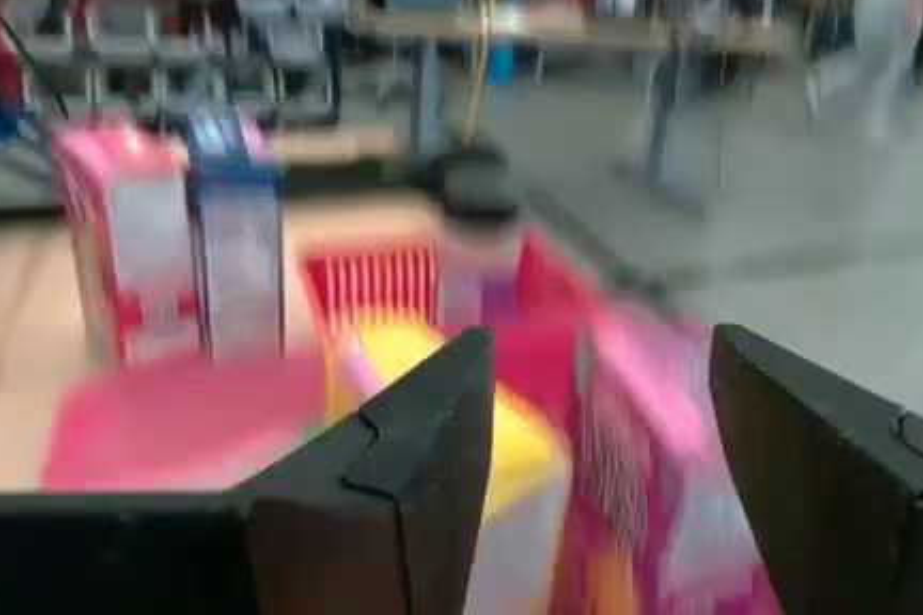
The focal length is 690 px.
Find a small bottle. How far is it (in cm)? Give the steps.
Location: (479, 244)
Edges: (441, 245), (520, 248)
Apparent size = sqrt((520 - 441)**2 + (248 - 245)**2) = 79 px
Actual size ~ 4.4 cm
Depth = focal length * actual size / apparent size = 690 * 4.4 / 79 = 38.4 cm
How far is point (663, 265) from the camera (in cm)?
251.5
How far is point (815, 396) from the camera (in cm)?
7.8
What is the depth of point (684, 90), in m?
2.960
